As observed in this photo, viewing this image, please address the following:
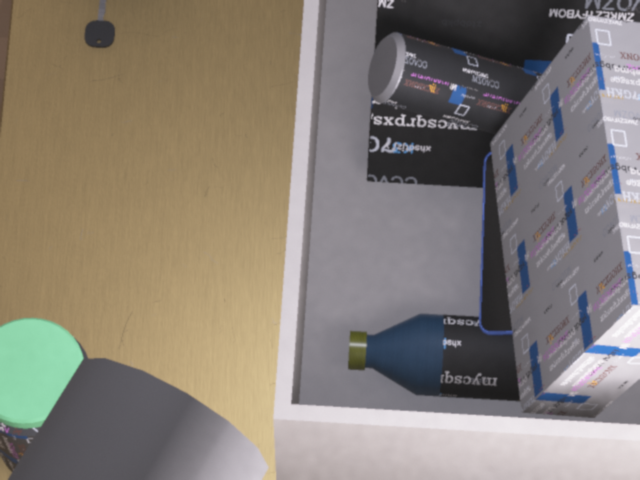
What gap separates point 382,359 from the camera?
4.610 feet

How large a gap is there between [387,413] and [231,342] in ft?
0.922

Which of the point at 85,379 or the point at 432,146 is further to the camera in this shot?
the point at 432,146

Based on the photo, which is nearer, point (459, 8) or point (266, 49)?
point (459, 8)

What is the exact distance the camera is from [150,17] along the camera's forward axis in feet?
5.191

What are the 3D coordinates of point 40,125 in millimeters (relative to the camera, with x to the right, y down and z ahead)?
(-233, -95, 1538)

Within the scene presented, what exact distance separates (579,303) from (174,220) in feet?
1.377

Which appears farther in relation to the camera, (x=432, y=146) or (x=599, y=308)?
(x=432, y=146)

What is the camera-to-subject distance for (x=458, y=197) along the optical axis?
151.1cm

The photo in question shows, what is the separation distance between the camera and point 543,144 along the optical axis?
1282 mm

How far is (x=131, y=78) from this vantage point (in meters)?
1.558

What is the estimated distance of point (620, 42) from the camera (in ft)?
4.038

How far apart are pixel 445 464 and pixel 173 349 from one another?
0.284 meters

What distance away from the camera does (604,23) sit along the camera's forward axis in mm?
1234

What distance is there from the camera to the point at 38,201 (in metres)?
1.510

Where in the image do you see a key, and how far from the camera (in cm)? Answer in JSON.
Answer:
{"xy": [100, 30], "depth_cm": 157.3}

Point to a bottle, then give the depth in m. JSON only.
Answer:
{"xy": [440, 357], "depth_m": 1.389}

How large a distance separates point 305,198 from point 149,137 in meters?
0.297

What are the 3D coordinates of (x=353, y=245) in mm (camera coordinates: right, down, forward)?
(27, 4, 1493)
